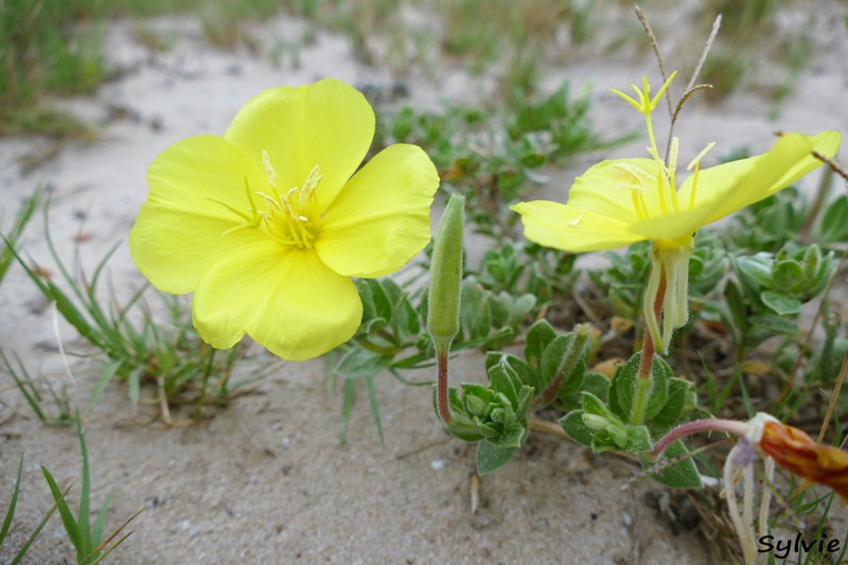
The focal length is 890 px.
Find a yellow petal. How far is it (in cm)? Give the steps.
Location: (740, 184)
Edge pixels: (638, 233), (837, 134)
Apparent span = sqrt((837 - 638)**2 + (233 - 134)**2) = 222 px
Actual span ~ 4.2 cm
Depth = focal length * actual span / apparent span = 890 * 4.2 / 222 = 16.8 cm
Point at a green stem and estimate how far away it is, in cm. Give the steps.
Location: (647, 364)
Edge pixels: (636, 423), (664, 272)
Apparent span = sqrt((664 - 636)**2 + (423 - 272)**2) = 154 px
Actual span ~ 3.5 cm
Depth = focal length * actual span / apparent span = 890 * 3.5 / 154 = 20.2 cm
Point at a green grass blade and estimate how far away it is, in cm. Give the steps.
Location: (84, 494)
Edge pixels: (77, 410), (86, 554)
Apparent span = sqrt((86 - 77)**2 + (554 - 410)**2) = 144 px
Actual span ~ 3.4 cm
Depth = focal length * actual span / apparent span = 890 * 3.4 / 144 = 21.0 cm
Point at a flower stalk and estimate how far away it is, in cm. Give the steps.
Location: (446, 294)
Edge pixels: (442, 421), (455, 194)
Apparent span = sqrt((455 - 442)**2 + (421 - 194)**2) = 227 px
Actual span ~ 4.9 cm
Depth = focal length * actual span / apparent span = 890 * 4.9 / 227 = 19.2 cm
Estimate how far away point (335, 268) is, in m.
0.205
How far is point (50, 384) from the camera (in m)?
0.269
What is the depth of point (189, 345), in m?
0.290
